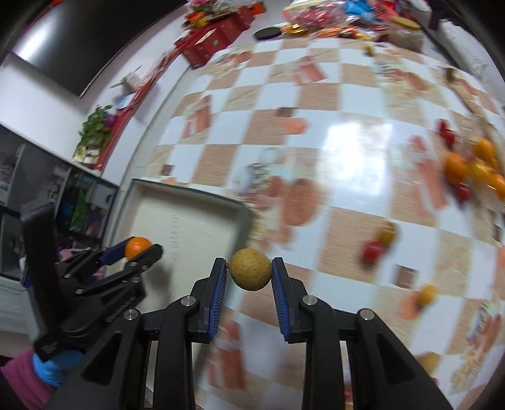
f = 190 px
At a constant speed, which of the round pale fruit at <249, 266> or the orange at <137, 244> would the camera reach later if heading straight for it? the orange
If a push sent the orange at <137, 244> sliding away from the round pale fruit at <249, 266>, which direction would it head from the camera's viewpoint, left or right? left
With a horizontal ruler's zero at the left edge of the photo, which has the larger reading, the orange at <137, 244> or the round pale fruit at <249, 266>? the round pale fruit
